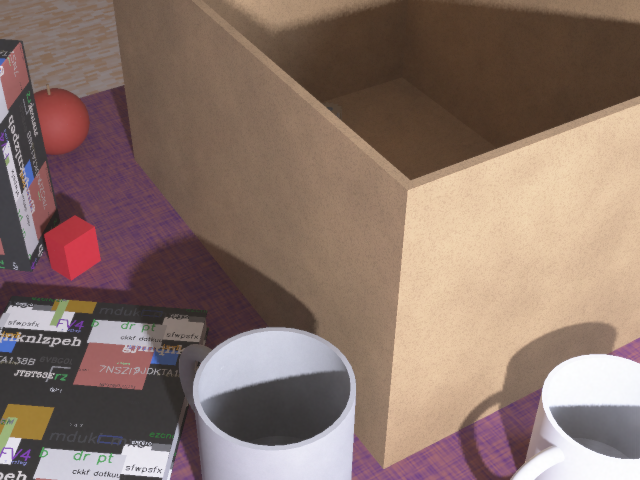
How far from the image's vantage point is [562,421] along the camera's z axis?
1.977 feet

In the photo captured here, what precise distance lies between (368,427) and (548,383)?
11.8 cm

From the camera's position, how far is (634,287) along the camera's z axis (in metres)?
0.645

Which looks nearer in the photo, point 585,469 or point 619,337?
point 585,469

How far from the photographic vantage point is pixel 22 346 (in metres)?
0.654

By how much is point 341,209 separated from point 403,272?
0.058m

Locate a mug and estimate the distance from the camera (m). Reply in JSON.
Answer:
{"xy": [271, 406], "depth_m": 0.596}

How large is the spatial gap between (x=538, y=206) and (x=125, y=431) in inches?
11.43

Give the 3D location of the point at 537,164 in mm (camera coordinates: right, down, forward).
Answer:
(116, -40, 506)

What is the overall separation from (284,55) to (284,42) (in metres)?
0.013

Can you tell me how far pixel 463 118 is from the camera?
0.907 m

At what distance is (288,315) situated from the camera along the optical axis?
65.6cm

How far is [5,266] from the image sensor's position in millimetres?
741

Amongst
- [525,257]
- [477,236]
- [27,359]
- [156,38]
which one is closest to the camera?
[477,236]

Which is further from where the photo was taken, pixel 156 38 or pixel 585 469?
pixel 156 38

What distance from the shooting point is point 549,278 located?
578 millimetres

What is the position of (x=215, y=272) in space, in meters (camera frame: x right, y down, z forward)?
(-0.082, 0.026, 0.744)

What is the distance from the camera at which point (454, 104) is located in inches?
35.93
